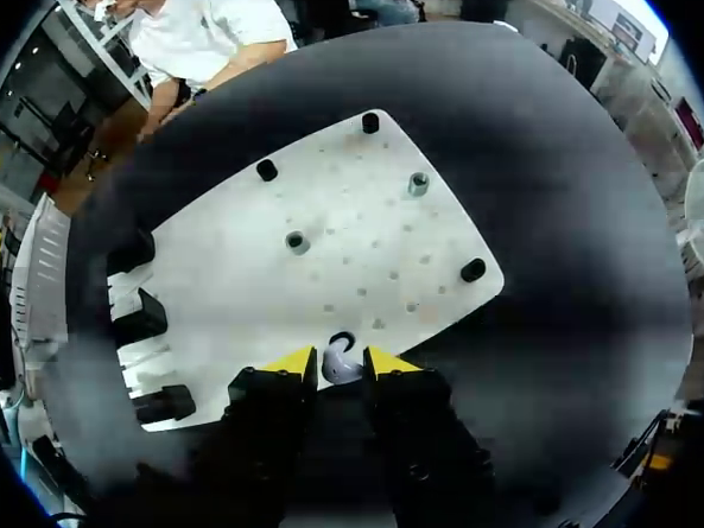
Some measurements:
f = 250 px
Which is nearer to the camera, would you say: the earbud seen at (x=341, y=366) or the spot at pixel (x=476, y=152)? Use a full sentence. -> Between the earbud seen at (x=341, y=366) and the spot at pixel (x=476, y=152), the lens is nearest to the earbud seen at (x=341, y=366).
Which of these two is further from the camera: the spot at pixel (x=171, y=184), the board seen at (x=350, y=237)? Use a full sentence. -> Of the spot at pixel (x=171, y=184) and the board seen at (x=350, y=237), the more distant from the viewpoint is the spot at pixel (x=171, y=184).
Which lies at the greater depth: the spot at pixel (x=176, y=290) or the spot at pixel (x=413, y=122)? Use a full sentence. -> Of the spot at pixel (x=176, y=290) and the spot at pixel (x=413, y=122), the camera is farther from the spot at pixel (x=413, y=122).
